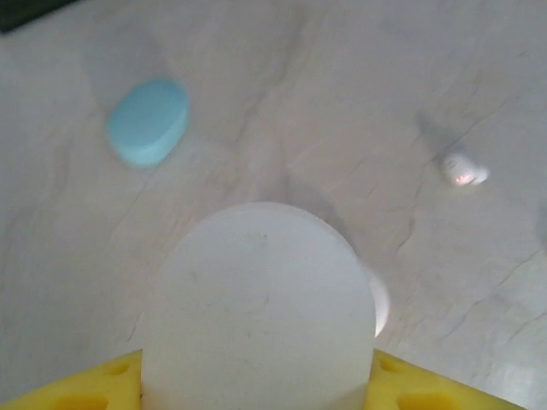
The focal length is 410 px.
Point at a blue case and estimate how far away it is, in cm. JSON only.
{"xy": [147, 122], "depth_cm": 24.9}
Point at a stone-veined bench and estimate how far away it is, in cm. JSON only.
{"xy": [357, 63], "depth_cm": 30.8}
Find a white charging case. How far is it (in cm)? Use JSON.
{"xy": [258, 334], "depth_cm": 6.6}
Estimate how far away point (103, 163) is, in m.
0.265
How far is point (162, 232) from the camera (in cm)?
24.4
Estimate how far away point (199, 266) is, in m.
0.070
